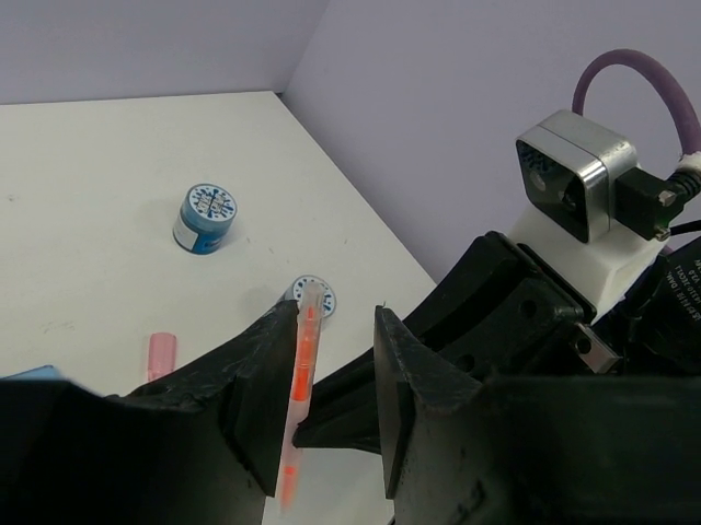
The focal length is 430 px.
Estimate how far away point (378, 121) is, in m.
0.809
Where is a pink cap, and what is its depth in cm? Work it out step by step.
Pixel: (164, 343)
Endpoints: (148, 357), (175, 357)
Span in the image = 175 - 148 = 27 px
Physical span: about 2.7 cm
Distance = focal length * physical span / span in the image = 430 * 2.7 / 27 = 43.0 cm
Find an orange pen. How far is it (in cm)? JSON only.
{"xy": [292, 454], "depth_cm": 19.4}
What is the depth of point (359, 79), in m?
0.802
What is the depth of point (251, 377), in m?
0.087
